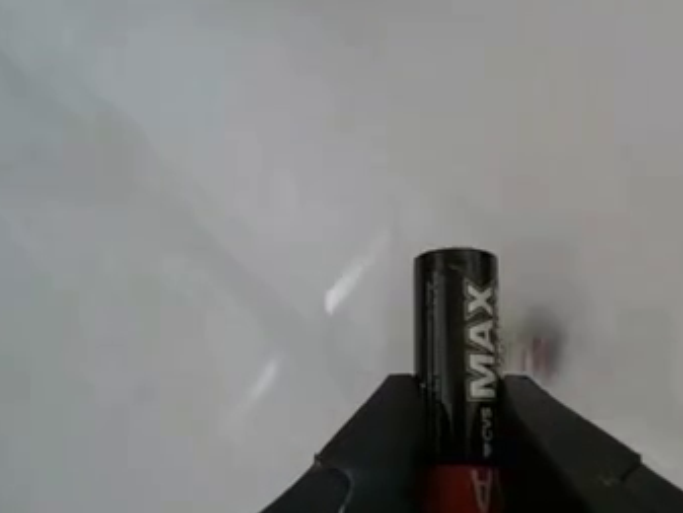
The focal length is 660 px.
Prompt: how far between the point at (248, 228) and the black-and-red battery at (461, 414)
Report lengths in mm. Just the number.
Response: 180

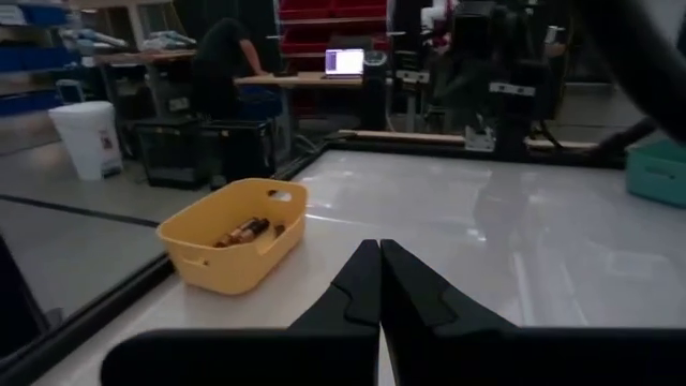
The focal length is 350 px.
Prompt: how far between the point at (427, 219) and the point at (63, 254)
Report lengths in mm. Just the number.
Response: 2256

